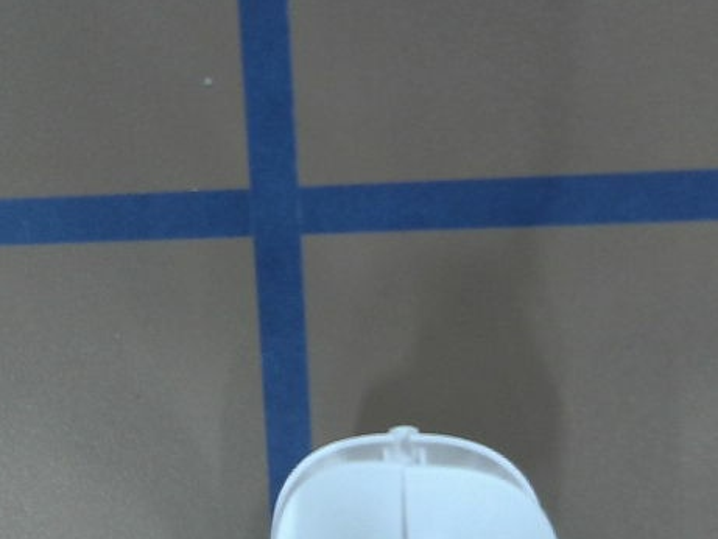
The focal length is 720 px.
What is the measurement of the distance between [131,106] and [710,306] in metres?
0.133

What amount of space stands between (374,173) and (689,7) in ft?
0.238

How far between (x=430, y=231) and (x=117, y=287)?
7.2cm

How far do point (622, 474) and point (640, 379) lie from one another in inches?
0.89

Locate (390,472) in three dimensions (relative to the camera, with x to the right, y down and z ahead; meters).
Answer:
(0.006, 0.038, 0.137)

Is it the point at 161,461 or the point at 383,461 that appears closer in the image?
the point at 383,461

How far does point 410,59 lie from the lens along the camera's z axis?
15.1 cm

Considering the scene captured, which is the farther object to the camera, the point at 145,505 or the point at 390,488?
the point at 145,505

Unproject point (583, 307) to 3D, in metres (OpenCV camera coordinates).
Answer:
(0.049, 0.008, 0.157)

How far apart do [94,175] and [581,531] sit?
0.137m

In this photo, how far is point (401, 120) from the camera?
0.153 metres

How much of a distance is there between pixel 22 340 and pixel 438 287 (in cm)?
9.8

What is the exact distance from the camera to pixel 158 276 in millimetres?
164

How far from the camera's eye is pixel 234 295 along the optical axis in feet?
0.536

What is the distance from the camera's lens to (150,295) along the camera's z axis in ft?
0.542

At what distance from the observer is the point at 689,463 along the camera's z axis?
0.162 metres

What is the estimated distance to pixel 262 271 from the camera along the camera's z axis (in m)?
0.162

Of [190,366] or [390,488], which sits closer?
[390,488]

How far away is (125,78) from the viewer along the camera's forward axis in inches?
6.21

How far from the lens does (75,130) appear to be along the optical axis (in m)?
0.160

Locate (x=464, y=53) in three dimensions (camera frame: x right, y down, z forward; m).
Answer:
(0.022, -0.045, 0.150)
